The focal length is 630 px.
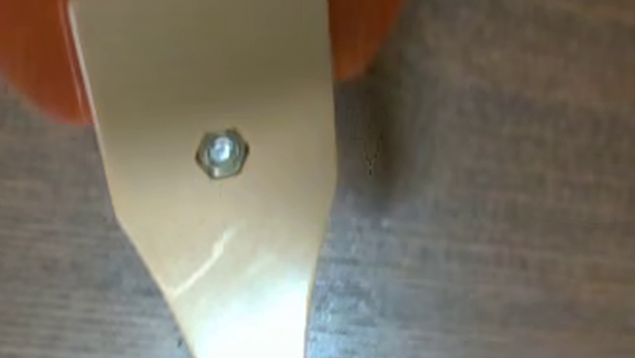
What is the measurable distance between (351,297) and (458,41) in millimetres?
52

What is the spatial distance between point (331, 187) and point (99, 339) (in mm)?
55

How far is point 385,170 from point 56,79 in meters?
0.060

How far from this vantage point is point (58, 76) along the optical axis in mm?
81

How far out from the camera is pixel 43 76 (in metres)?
0.081

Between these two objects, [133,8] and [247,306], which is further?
[247,306]

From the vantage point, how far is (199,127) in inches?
3.40

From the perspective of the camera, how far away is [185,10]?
0.080 m

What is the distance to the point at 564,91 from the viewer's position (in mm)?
121

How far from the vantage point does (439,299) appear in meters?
0.131

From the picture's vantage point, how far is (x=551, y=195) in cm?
12.9

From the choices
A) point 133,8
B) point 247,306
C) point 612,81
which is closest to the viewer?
point 133,8

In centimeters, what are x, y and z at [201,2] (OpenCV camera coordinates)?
(-1.5, -2.3, 8.0)

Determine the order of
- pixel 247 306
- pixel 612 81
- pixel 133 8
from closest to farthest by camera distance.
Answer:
pixel 133 8, pixel 247 306, pixel 612 81

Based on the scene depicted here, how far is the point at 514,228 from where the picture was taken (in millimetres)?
130

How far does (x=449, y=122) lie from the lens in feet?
0.383

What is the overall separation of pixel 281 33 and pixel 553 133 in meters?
0.063

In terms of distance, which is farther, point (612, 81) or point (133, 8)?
point (612, 81)

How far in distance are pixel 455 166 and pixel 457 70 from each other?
0.018 m

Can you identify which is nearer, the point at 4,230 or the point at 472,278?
the point at 4,230

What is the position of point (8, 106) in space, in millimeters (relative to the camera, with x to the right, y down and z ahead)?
(-49, -12, 93)

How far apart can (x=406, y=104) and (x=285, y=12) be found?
0.036 meters

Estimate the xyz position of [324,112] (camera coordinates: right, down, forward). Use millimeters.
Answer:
(1, -9, 91)
